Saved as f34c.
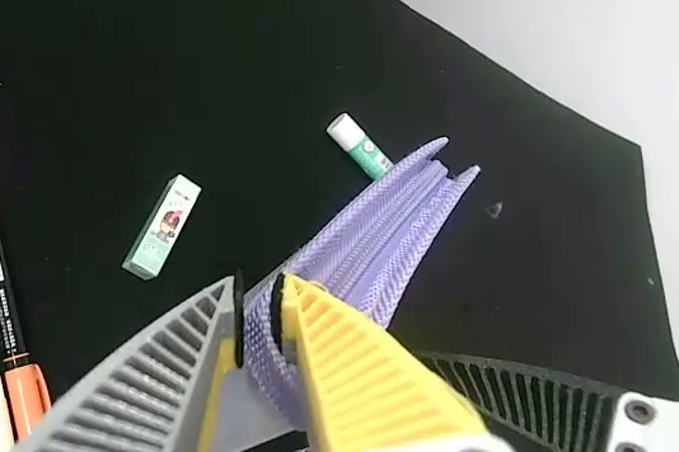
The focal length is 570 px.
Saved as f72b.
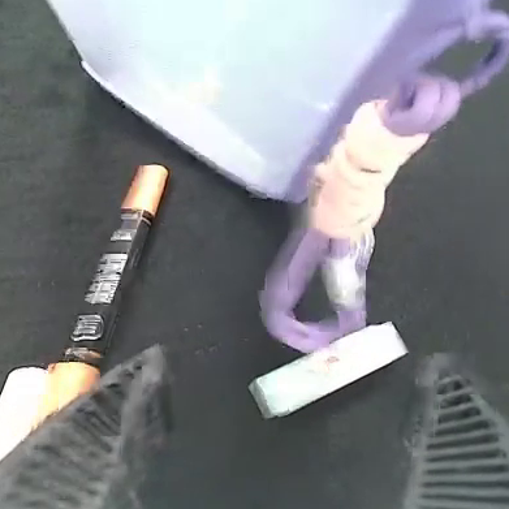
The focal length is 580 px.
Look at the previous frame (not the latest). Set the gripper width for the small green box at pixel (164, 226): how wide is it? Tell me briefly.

The small green box at pixel (164, 226) measures 20 mm across.

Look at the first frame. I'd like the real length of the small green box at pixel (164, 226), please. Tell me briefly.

The actual length of the small green box at pixel (164, 226) is close to 67 mm.

